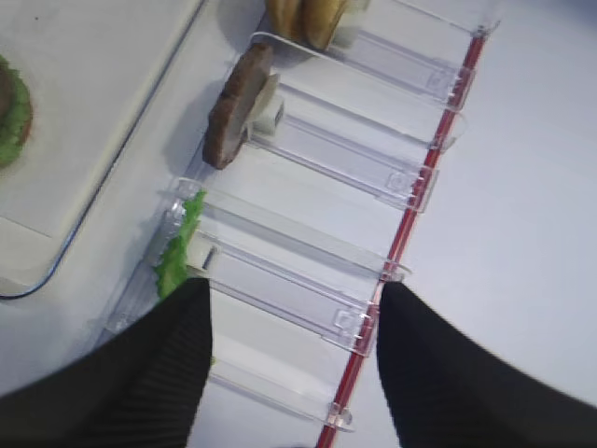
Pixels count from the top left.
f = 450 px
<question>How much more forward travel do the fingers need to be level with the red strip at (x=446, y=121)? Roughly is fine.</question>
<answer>11 inches</answer>
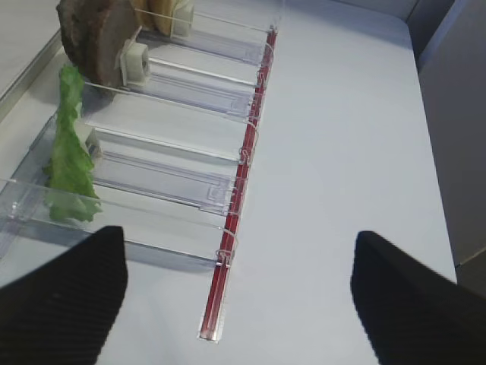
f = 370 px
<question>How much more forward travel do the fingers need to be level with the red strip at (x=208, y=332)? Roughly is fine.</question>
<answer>4 inches</answer>
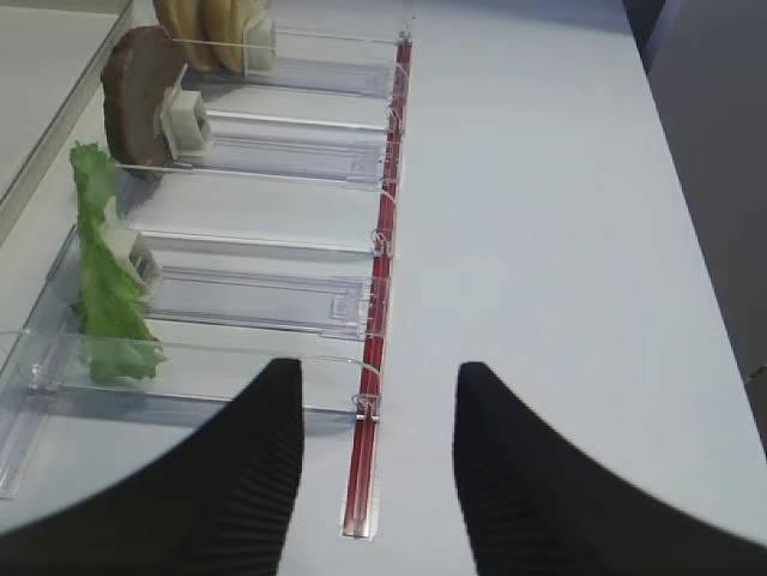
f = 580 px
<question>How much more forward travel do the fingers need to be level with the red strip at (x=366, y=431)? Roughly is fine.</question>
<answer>5 inches</answer>
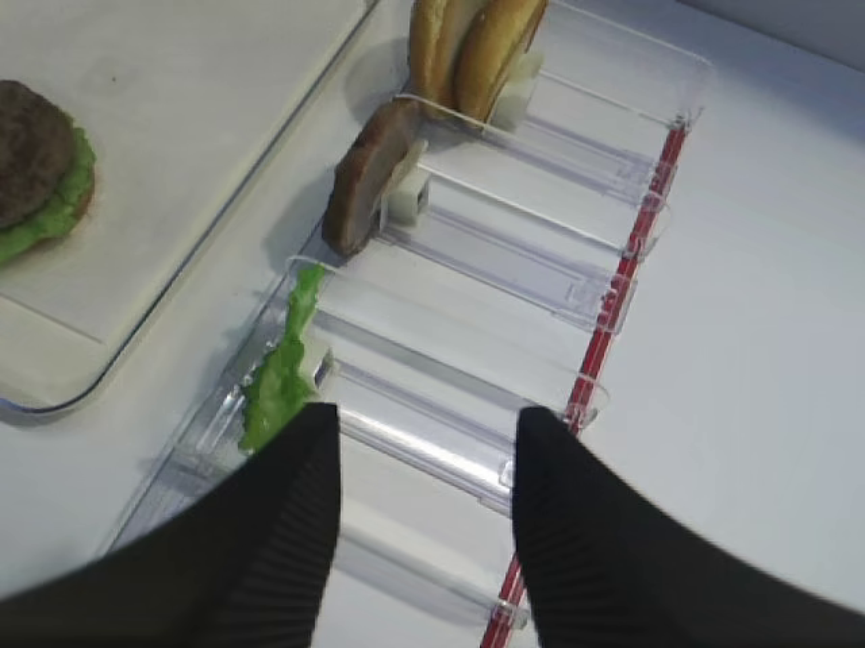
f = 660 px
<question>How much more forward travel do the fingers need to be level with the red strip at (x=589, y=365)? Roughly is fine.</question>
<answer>9 inches</answer>
